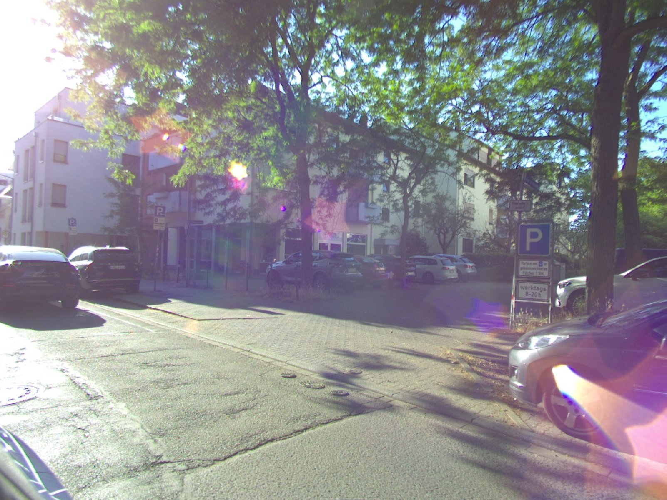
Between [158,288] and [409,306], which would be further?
[158,288]

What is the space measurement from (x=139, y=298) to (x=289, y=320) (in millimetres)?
8373

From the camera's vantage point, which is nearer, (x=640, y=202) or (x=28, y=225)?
(x=28, y=225)

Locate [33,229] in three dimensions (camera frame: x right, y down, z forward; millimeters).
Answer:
(-20904, -1374, 30200)

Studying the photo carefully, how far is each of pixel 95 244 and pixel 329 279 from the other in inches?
984

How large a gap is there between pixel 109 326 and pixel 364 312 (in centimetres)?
669

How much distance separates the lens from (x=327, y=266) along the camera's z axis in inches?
601

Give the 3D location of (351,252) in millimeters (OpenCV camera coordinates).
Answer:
(1344, 202, 30065)

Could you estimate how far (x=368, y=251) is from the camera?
2924cm

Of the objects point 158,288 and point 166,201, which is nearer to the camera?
point 158,288

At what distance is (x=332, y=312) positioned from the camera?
39.9 ft

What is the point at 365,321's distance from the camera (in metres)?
10.5

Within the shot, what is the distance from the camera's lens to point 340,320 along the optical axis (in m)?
10.5

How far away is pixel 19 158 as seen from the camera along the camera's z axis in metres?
34.9

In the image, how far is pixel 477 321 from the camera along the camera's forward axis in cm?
1089

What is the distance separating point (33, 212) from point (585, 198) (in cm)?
3624

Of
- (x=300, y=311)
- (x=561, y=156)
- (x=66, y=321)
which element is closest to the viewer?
(x=66, y=321)

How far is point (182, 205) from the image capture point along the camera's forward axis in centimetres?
2489

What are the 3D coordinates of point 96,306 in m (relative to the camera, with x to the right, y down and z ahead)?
(-7.81, 1.83, 14.21)

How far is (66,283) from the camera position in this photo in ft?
33.6

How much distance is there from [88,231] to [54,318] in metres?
22.5

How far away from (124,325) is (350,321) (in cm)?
546

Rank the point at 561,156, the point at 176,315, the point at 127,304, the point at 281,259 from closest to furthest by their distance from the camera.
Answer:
the point at 176,315, the point at 127,304, the point at 561,156, the point at 281,259
